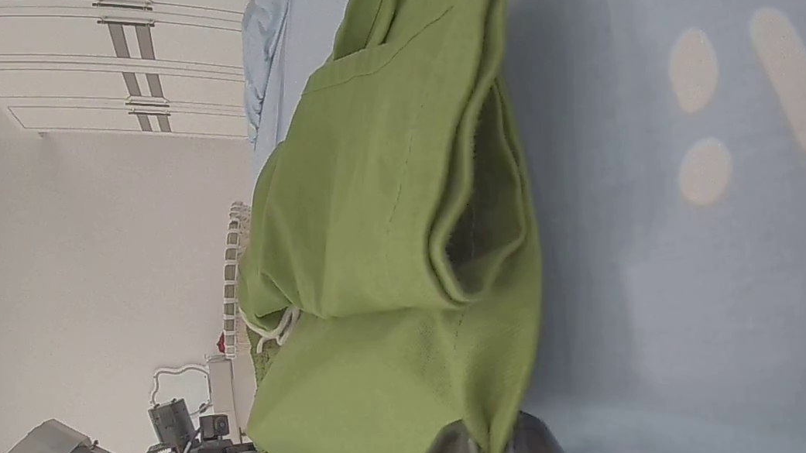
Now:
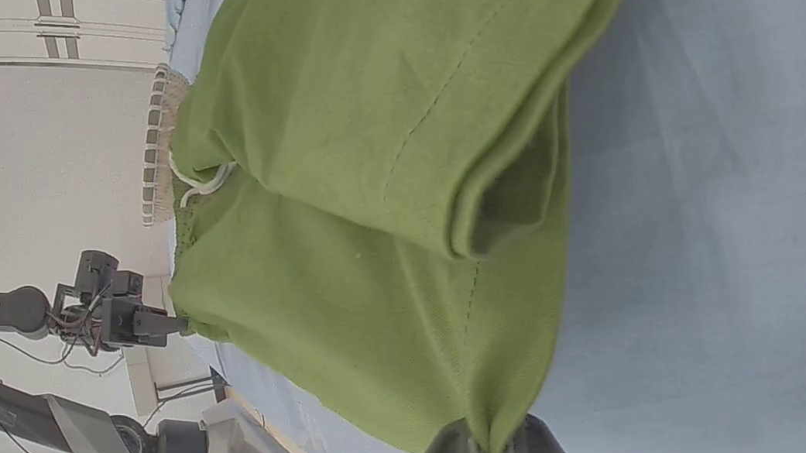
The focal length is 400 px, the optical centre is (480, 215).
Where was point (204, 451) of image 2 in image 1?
out of view
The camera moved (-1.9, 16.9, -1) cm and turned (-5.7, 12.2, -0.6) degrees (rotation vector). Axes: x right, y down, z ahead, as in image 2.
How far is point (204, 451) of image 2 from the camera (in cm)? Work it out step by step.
Same point in image 1: out of view, so can't triangulate
Depth: about 40.8 cm
